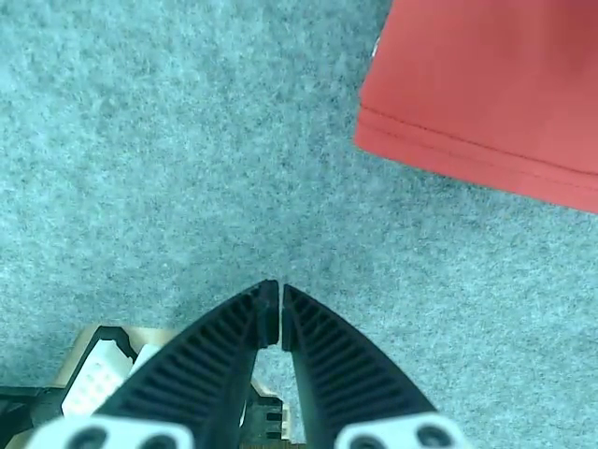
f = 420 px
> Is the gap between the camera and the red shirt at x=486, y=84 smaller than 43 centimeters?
yes
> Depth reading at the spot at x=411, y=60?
about 18 centimeters
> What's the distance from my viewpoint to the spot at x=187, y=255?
about 23 centimeters
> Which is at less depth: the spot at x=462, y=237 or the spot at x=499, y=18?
the spot at x=499, y=18
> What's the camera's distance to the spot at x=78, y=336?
about 26 centimeters
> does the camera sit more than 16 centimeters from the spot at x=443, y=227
yes
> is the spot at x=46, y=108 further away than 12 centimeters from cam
yes
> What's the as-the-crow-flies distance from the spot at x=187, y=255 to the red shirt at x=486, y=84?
about 17 centimeters
